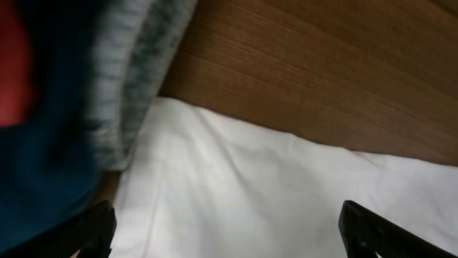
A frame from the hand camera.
[request] Taking x to grow rightward, would the offset dx = x_centre - x_object for the grey-blue garment at pixel (140, 69) be negative or positive?
[reply] positive
[request] Would cropping away the left half of the photo leave the part of the red garment at pixel (16, 90) in it?
[reply] no
